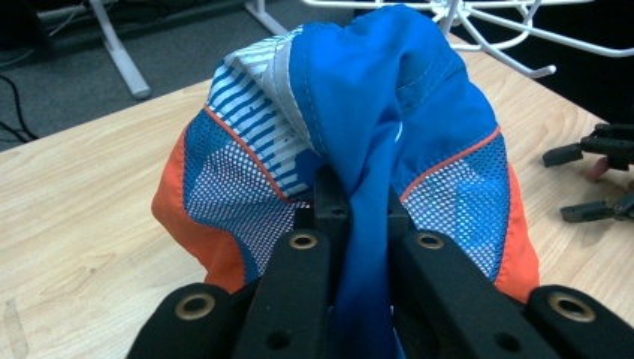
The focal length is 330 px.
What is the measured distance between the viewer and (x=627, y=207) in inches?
12.85

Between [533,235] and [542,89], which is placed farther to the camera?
[542,89]

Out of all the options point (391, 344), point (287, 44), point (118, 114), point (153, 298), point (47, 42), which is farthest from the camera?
point (47, 42)

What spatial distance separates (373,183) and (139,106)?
1.414 ft

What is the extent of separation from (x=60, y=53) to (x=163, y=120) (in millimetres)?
1537

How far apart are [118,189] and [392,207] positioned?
0.349 metres

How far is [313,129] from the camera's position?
0.096 meters

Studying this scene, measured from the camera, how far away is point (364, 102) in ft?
0.301

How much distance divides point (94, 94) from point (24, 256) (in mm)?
1294

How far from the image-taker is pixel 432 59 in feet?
0.361

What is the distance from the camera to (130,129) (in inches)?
15.77

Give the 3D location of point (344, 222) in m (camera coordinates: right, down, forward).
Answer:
(0.007, 0.011, 0.083)

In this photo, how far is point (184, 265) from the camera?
0.304m

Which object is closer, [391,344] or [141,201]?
[391,344]

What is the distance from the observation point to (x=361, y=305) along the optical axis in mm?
79

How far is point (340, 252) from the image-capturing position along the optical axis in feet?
0.277

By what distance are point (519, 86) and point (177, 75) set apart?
1.370 metres

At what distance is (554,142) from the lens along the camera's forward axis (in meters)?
0.448

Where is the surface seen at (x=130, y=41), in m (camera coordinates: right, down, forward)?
(-0.914, -0.681, 1.580)

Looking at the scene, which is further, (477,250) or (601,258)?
(601,258)

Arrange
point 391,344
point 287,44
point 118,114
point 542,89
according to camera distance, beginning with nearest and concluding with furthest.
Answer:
point 391,344 → point 287,44 → point 118,114 → point 542,89

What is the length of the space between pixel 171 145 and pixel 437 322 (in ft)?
1.291

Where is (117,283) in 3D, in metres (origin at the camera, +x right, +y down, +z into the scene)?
(-0.179, 0.093, 0.289)
